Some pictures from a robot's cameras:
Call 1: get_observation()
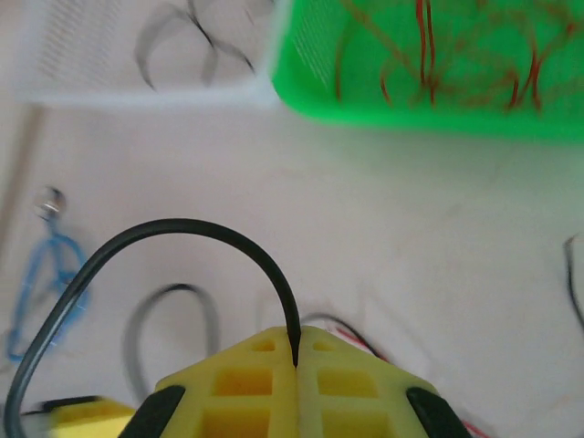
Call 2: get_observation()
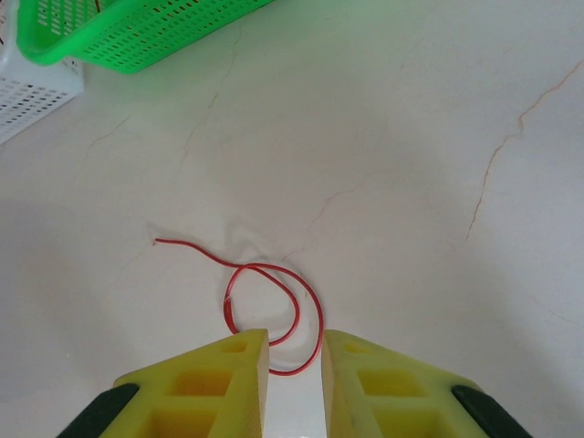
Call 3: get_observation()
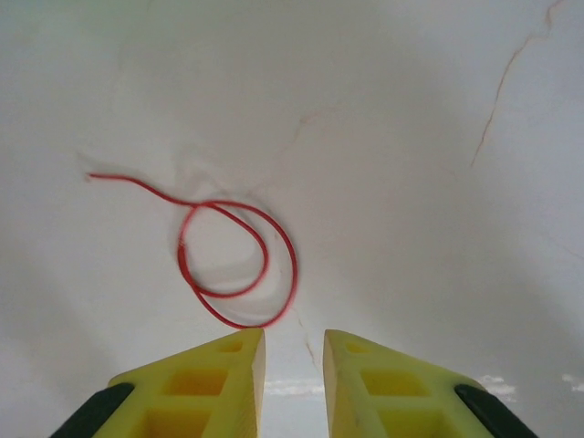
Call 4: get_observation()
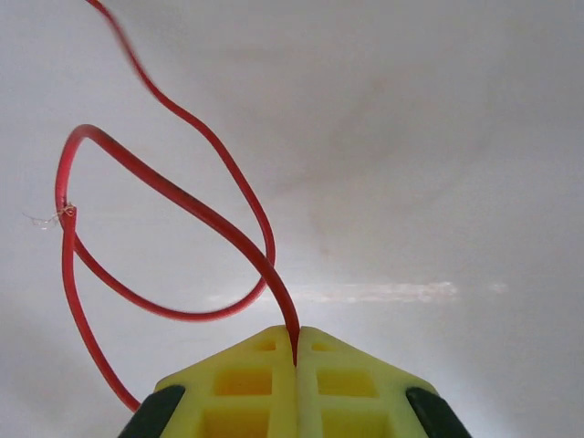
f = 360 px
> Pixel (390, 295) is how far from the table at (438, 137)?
7.4 centimetres
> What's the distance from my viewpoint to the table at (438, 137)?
14.6 centimetres
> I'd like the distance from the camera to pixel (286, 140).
16.0 centimetres
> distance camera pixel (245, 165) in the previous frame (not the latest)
24.2 centimetres
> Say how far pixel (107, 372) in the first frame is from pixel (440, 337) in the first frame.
37.7 centimetres
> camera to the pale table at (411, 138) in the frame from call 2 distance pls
26.1 centimetres
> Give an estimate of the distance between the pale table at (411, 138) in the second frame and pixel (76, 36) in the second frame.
29.6 centimetres
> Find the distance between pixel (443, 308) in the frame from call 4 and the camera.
16.4 centimetres
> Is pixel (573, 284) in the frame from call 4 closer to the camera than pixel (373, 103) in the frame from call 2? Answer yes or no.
Yes
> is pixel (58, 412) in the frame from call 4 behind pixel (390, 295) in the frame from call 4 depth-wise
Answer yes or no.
Yes
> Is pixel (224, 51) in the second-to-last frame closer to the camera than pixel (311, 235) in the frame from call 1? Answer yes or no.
Yes
